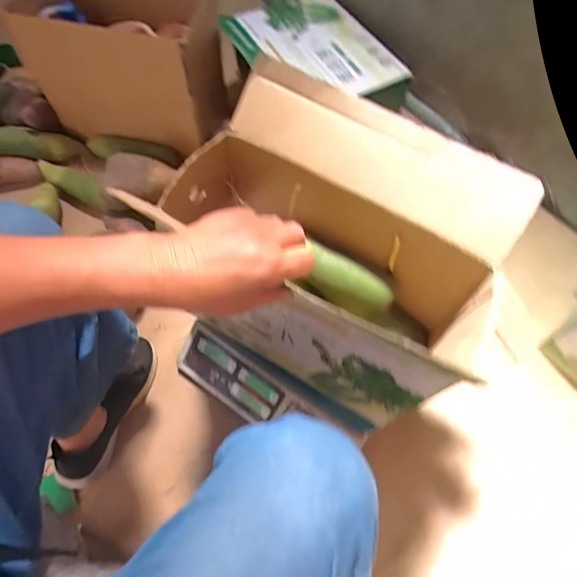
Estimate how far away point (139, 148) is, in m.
0.880
